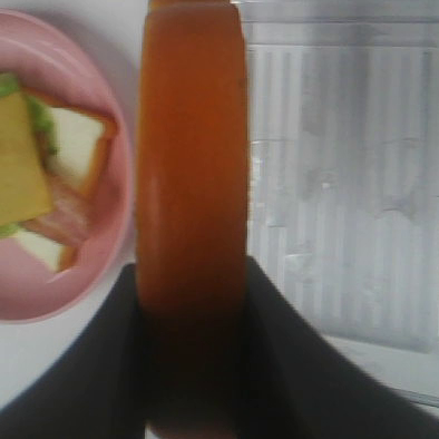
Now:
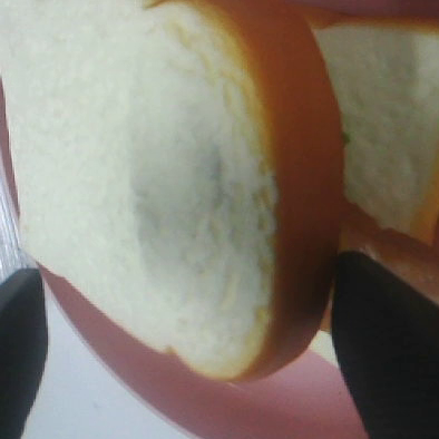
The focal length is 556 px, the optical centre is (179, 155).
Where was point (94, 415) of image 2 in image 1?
out of view
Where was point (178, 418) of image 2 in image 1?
out of view
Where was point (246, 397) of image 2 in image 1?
out of view
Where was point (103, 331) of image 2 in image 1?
out of view
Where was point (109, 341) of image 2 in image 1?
out of view
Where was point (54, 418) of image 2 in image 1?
out of view
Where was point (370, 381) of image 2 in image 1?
on the gripper
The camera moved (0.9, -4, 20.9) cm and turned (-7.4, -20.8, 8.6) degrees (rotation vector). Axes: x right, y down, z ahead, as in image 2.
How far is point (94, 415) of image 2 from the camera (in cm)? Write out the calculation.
Same point in image 1: out of view, so can't triangulate
Depth by eye ≈ 29.8 cm
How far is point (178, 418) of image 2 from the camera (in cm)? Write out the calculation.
Same point in image 1: out of view, so can't triangulate
Depth by eye ≈ 20.9 cm
